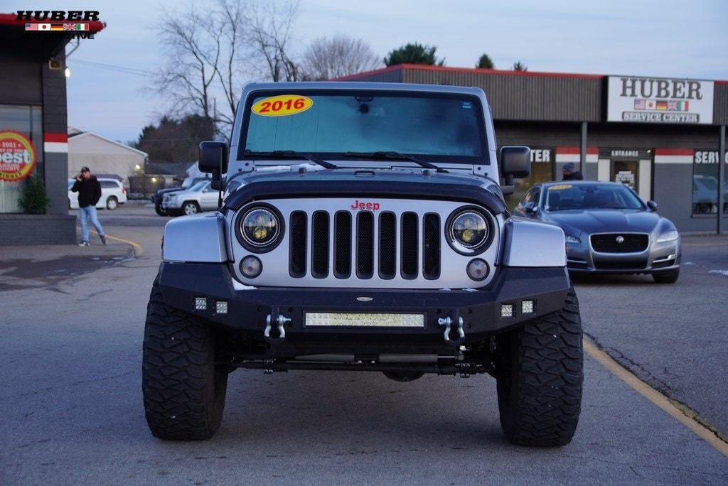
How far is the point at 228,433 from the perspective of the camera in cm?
559

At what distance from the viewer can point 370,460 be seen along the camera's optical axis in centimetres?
507

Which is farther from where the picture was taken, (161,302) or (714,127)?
(714,127)

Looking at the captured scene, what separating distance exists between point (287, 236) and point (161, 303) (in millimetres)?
773

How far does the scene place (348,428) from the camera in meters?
5.78

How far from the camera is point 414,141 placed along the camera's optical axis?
6.45 meters

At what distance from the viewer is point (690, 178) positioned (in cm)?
3253

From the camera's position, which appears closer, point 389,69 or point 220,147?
point 220,147

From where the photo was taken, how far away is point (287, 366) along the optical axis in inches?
201

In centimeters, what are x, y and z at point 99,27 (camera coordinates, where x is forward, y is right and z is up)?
(1856, -511, 418)

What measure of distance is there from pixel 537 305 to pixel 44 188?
17.8 metres

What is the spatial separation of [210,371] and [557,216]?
32.0 feet

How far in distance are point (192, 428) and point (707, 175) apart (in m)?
30.7

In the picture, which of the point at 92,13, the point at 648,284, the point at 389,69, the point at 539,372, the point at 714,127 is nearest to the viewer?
the point at 539,372

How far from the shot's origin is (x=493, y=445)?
539 centimetres

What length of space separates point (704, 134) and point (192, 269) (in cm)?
3089

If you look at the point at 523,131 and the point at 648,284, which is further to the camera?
the point at 523,131

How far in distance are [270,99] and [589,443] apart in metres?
3.09

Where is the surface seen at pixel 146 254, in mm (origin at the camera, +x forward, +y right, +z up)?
(19828, -4507, -228)

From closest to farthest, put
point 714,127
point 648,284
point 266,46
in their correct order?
1. point 648,284
2. point 714,127
3. point 266,46

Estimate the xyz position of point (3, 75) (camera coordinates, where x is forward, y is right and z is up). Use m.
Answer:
(20.17, -7.59, 3.52)

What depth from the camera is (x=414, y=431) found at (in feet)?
18.7

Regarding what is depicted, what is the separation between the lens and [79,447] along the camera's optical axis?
17.2ft
